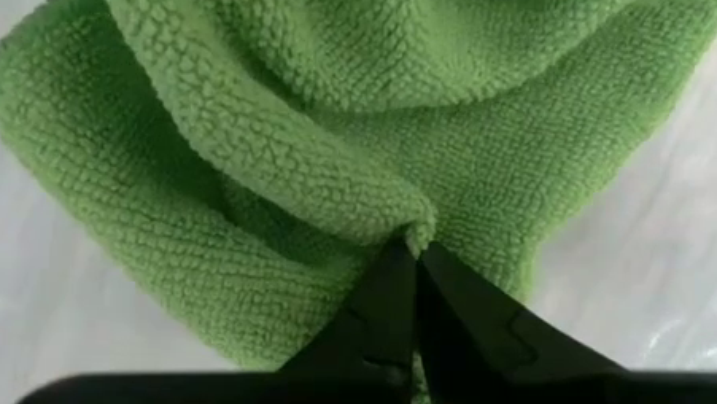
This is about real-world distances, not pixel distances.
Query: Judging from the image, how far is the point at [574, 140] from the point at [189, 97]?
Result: 0.086 metres
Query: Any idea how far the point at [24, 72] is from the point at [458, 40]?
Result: 0.086 metres
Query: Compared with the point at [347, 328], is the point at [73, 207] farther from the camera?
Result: Yep
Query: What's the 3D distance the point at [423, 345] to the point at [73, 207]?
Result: 0.071 metres
